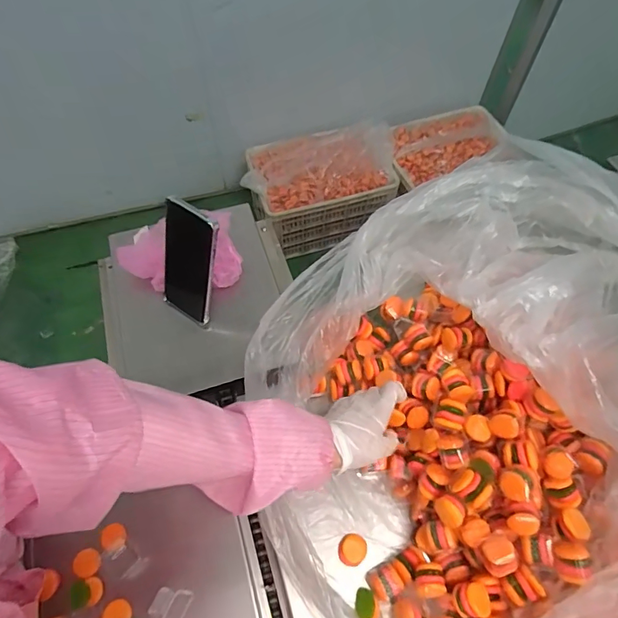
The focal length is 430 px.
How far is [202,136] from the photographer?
1462 mm

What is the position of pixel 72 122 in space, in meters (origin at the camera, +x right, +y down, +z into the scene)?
(-0.687, -0.544, 1.250)

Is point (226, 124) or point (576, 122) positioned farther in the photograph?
point (576, 122)

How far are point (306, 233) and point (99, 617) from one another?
50.58 inches

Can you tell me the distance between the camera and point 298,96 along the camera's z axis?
1.283 m

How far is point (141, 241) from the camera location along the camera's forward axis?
0.637 metres

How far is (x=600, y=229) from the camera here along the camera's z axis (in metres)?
0.506

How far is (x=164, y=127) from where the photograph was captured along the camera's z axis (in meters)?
1.397

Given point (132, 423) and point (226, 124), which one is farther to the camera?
point (226, 124)

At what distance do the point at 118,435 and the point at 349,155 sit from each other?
1323mm

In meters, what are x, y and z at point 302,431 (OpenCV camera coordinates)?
(-0.006, 0.117, 0.412)

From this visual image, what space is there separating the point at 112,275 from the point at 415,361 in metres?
0.510

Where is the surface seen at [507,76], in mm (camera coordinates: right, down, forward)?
(822, -960, 1774)

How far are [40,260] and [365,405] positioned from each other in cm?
159.6

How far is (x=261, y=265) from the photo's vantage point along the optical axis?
733 mm

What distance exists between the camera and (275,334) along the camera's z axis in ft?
1.895

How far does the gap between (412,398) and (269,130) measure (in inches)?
47.01

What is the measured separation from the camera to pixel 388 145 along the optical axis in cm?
152.9

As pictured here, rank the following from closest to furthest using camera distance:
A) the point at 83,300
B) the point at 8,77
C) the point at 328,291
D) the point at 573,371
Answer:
the point at 573,371
the point at 328,291
the point at 8,77
the point at 83,300

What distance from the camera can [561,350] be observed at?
1.340 ft

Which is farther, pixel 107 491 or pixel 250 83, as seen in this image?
pixel 250 83

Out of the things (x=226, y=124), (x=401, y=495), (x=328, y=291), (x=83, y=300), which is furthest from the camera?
(x=83, y=300)

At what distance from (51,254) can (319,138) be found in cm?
109.6
